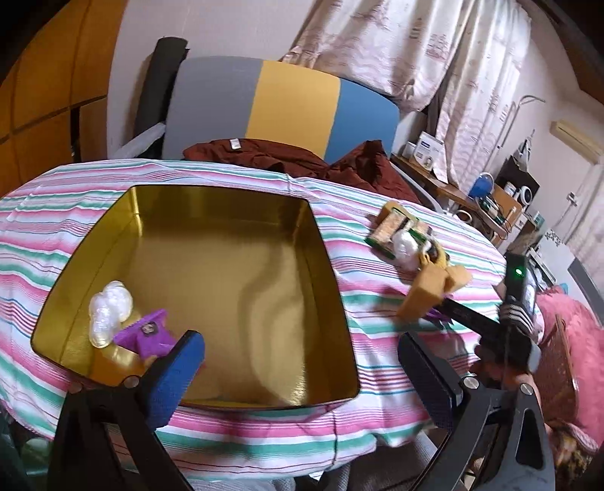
The spot at pixel <225, 117> and the gold tin at <325, 265> differ in depth, and the closer of them is the gold tin at <325, 265>.
The actual distance between the gold tin at <325, 265> and the spot at pixel <225, 117> is close to 91.0 cm.
Of the spot at pixel <144, 252> and the spot at pixel <279, 75>, the camera is farther from the spot at pixel <279, 75>.
Looking at the spot at pixel <347, 105> and the spot at pixel <440, 121>, the one further back is the spot at pixel <440, 121>.
The depth of the spot at pixel <166, 164> is 42.7 cm.
The distance between the camera and the spot at pixel <327, 112> comes out to 89.2 cm.
